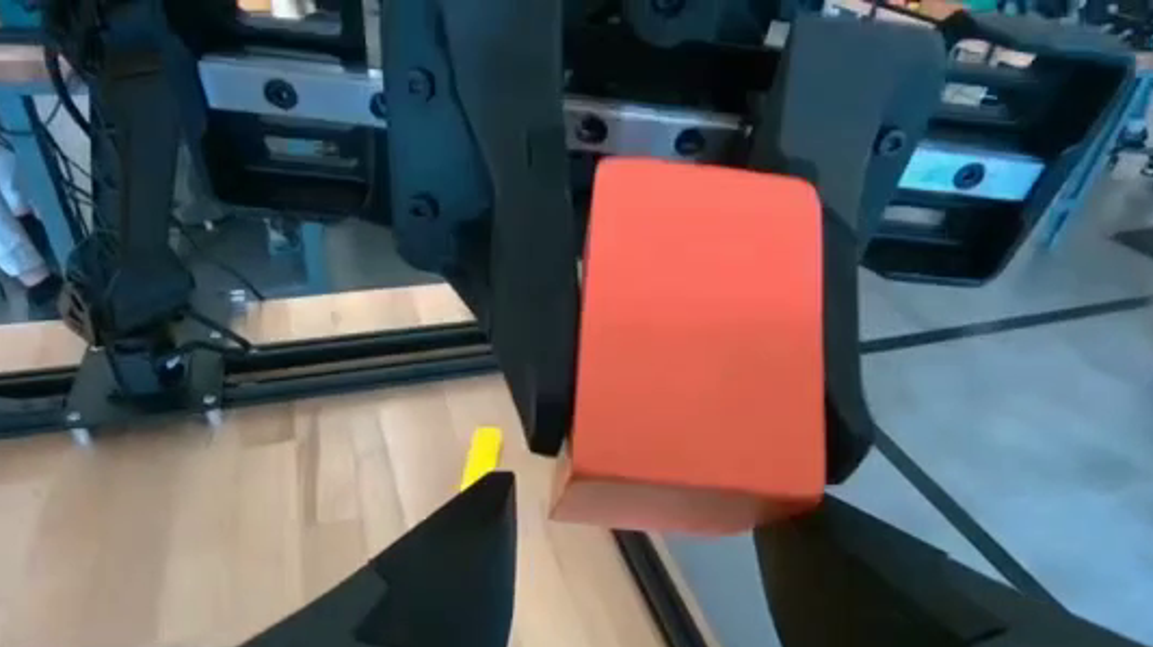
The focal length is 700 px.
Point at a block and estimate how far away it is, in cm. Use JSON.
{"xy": [695, 345], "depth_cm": 8.9}
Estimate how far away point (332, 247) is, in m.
2.66
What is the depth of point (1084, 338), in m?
2.65
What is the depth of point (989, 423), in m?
2.17
